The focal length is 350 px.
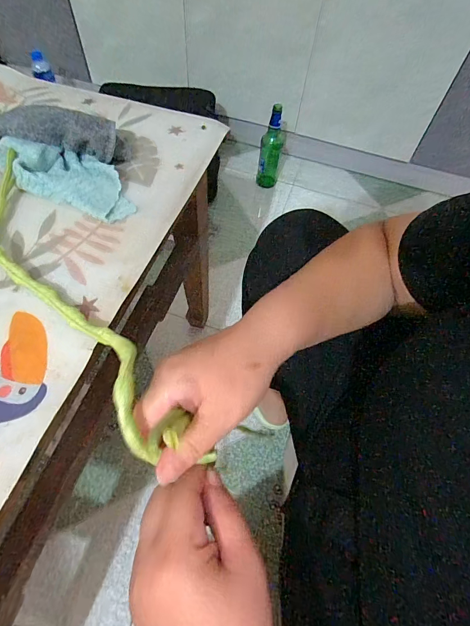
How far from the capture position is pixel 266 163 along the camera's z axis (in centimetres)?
107.6

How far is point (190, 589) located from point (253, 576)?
34 millimetres

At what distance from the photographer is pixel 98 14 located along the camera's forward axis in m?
0.954

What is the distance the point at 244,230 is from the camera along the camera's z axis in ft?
3.473

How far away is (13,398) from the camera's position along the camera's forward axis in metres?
0.263

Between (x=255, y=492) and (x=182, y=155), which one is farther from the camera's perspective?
(x=255, y=492)

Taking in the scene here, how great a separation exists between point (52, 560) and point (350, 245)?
2.369 feet

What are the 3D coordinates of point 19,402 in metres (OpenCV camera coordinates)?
(-0.156, 0.063, 0.261)

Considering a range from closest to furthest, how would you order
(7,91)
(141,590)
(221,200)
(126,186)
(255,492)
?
(141,590), (126,186), (7,91), (255,492), (221,200)

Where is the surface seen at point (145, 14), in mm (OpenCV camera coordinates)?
(-240, -798, 871)

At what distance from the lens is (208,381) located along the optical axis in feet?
0.767

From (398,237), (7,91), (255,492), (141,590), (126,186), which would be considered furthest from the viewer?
(255,492)

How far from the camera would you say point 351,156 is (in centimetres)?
115.2

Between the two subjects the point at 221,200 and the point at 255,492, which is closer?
the point at 255,492

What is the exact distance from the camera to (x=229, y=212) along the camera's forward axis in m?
1.084

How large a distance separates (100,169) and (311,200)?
2.952 feet

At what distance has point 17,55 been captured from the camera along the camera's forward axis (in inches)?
48.48

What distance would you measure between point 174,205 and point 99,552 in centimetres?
62.9

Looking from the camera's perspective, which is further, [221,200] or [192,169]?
[221,200]

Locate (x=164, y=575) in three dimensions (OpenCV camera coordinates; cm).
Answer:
(-3.6, 13.2, 19.1)

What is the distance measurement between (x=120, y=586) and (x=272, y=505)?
0.288m

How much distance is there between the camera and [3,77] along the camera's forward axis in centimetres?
47.6

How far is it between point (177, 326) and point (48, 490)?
544 mm
